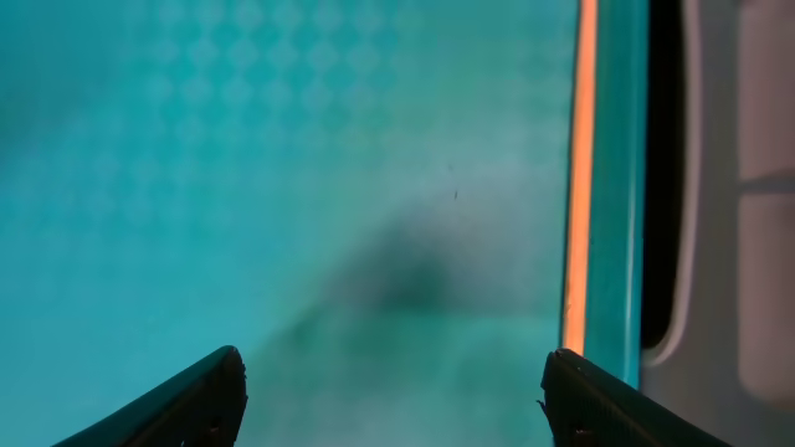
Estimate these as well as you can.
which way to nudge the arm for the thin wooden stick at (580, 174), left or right Right.
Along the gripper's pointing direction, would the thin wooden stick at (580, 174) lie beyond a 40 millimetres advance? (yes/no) Yes.
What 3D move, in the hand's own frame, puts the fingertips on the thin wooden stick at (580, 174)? Right 72 millimetres, up 23 millimetres, forward 78 millimetres.
